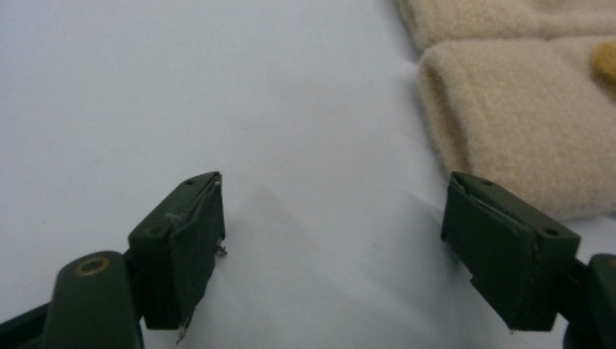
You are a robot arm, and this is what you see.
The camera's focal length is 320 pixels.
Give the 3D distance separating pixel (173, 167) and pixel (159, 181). Approximately 0.7 cm
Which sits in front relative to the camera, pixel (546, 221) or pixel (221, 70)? Pixel (546, 221)
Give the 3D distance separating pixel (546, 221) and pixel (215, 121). Approximately 11.1 cm
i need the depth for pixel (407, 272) Approximately 9.9 cm
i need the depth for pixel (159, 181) Approximately 11.4 cm
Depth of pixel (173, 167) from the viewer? Approximately 11.7 cm
